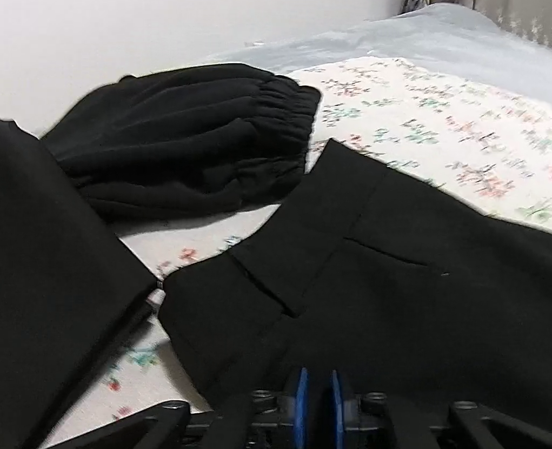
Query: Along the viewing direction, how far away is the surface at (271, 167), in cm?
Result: about 29.6 centimeters
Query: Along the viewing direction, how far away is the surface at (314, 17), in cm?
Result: about 156.4 centimeters
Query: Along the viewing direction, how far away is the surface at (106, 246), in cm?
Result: about 20.8 centimeters
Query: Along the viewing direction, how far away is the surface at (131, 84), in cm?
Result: about 39.1 centimeters
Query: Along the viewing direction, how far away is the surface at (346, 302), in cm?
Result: about 17.6 centimeters
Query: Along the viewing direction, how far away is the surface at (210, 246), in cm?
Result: about 25.5 centimeters
